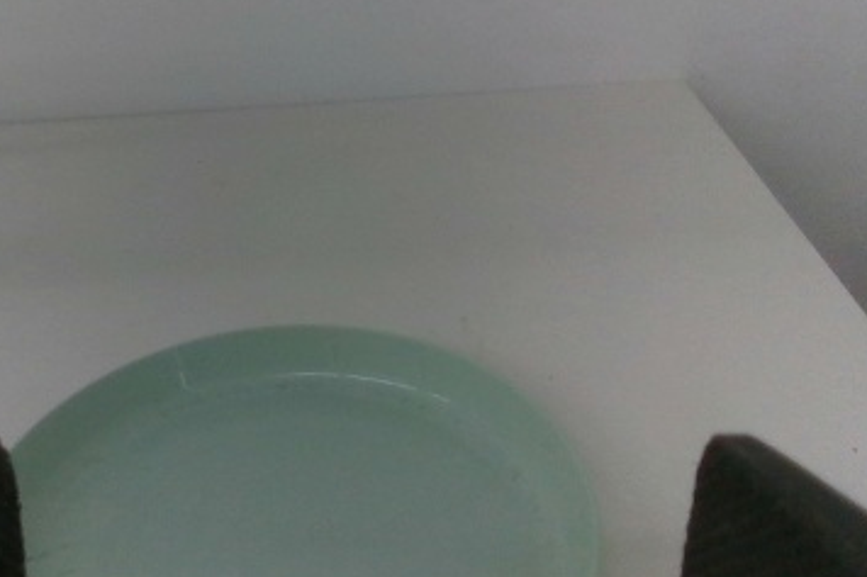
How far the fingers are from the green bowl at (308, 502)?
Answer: 24.9 cm.
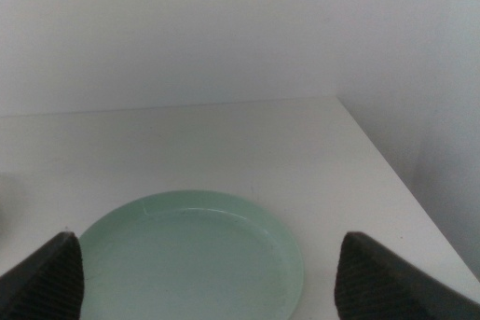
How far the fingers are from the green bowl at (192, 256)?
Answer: 25.3 cm.
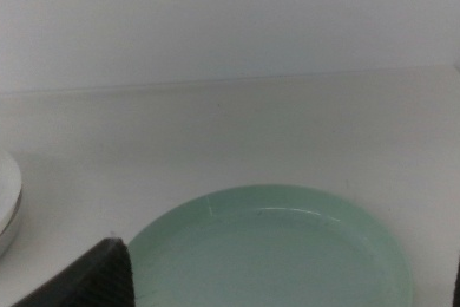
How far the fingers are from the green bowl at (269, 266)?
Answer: 25.4 cm.
